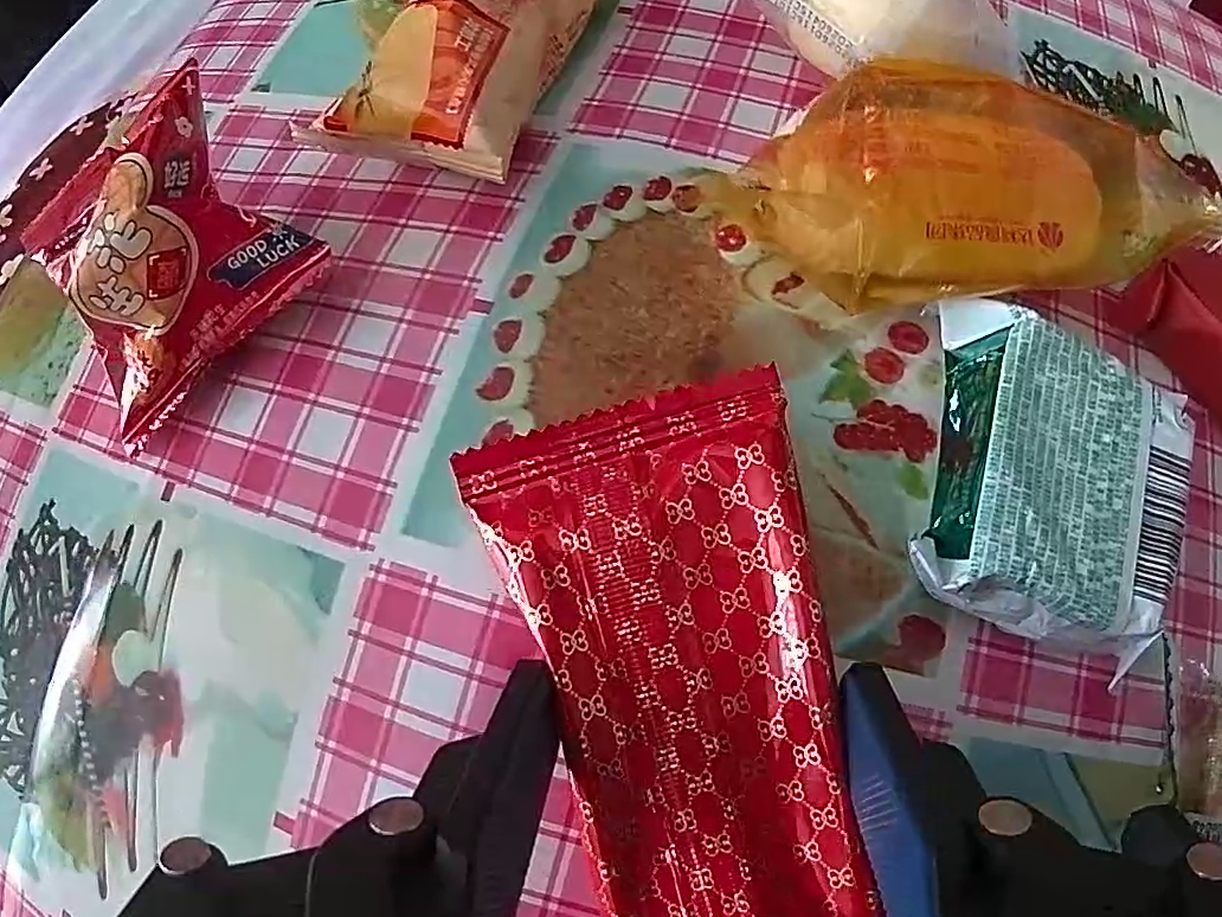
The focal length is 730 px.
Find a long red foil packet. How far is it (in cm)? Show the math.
Pixel: (645, 532)
Opposite edges: (566, 757), (832, 681)
Size in the image = √((832 - 566)² + (757 - 681)²) = 277 px
Physical size ≈ 4.5 cm
Distance = focal length × physical size / size in the image = 730 × 4.5 / 277 = 11.9 cm
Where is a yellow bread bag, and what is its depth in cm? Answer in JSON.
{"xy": [921, 180], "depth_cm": 12.6}
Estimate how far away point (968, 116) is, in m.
0.125
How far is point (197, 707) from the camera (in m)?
0.129
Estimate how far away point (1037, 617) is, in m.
0.126
